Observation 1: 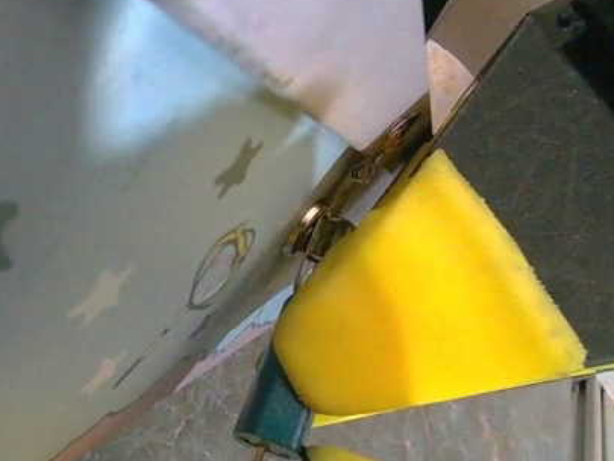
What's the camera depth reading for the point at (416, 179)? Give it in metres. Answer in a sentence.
The camera depth at the point at (416, 179) is 0.090 m.
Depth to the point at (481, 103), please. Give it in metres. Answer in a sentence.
Seen from the camera, the point at (481, 103) lies at a depth of 0.095 m.
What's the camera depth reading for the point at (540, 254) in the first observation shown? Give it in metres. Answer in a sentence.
In camera coordinates, the point at (540, 254) in the first observation shown has a depth of 0.088 m.
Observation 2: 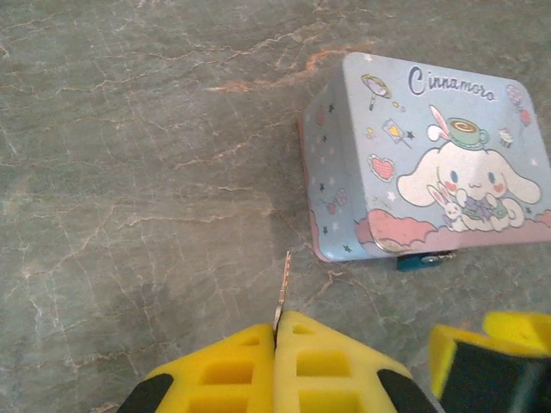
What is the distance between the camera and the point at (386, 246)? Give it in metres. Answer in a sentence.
The camera sees the point at (386, 246) at a depth of 0.184 m.
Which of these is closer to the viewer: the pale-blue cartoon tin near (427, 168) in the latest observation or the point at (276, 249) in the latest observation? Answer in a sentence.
Between the pale-blue cartoon tin near (427, 168) in the latest observation and the point at (276, 249) in the latest observation, the one that comes first in depth is the pale-blue cartoon tin near (427, 168) in the latest observation.
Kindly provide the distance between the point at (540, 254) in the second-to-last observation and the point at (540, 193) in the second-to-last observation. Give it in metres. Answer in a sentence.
A straight line from the point at (540, 254) in the second-to-last observation to the point at (540, 193) in the second-to-last observation would be 0.009 m long.
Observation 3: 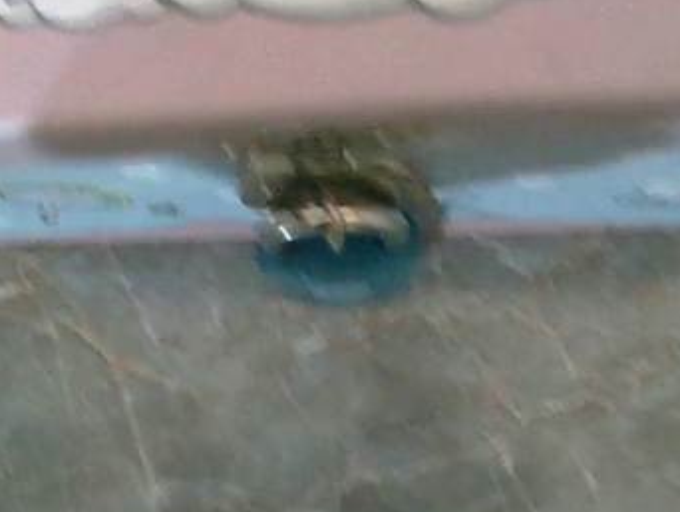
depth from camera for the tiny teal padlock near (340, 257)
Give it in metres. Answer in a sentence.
From where the picture was taken, the tiny teal padlock near (340, 257) is about 0.112 m away.
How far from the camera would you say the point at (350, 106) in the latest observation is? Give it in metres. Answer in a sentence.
As far as I can tell, the point at (350, 106) in the latest observation is 0.071 m from the camera.
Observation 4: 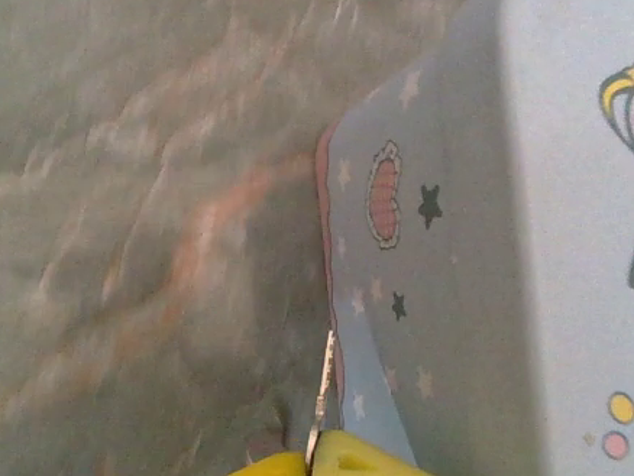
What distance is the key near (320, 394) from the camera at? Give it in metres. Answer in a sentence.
The camera sees the key near (320, 394) at a depth of 0.131 m.
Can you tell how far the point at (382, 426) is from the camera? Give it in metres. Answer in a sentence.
The camera depth at the point at (382, 426) is 0.102 m.
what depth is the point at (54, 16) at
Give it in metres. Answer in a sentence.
The depth of the point at (54, 16) is 0.118 m.
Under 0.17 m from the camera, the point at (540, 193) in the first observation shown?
yes
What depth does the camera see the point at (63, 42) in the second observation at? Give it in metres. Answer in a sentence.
The point at (63, 42) in the second observation lies at roughly 0.227 m from the camera.
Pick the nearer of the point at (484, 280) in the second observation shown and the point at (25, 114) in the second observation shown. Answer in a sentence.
Looking at the point at (484, 280) in the second observation shown and the point at (25, 114) in the second observation shown, what sits nearer the lens is the point at (25, 114) in the second observation shown.
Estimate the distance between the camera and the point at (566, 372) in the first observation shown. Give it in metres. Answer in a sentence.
Relative to the camera, the point at (566, 372) in the first observation shown sits at a depth of 0.084 m.
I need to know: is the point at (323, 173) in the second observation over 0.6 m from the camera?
no
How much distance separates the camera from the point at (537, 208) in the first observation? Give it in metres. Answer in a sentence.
The z-distance from the camera to the point at (537, 208) in the first observation is 0.090 m.
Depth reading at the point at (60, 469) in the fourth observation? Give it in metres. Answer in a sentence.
The point at (60, 469) in the fourth observation sits 0.113 m from the camera.
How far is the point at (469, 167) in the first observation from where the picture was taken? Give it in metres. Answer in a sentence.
In camera coordinates, the point at (469, 167) in the first observation has a depth of 0.091 m.
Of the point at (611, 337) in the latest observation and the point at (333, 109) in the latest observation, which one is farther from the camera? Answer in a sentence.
Between the point at (333, 109) in the latest observation and the point at (611, 337) in the latest observation, the greater distance from the camera belongs to the point at (333, 109) in the latest observation.
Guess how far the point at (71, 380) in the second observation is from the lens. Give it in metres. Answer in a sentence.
The camera depth at the point at (71, 380) in the second observation is 0.183 m.
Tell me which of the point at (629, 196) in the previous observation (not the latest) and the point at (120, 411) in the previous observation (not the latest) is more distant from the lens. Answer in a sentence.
Between the point at (629, 196) in the previous observation (not the latest) and the point at (120, 411) in the previous observation (not the latest), the greater distance from the camera belongs to the point at (120, 411) in the previous observation (not the latest).
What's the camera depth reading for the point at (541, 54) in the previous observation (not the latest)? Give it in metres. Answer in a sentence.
The estimated depth of the point at (541, 54) in the previous observation (not the latest) from the camera is 0.071 m.
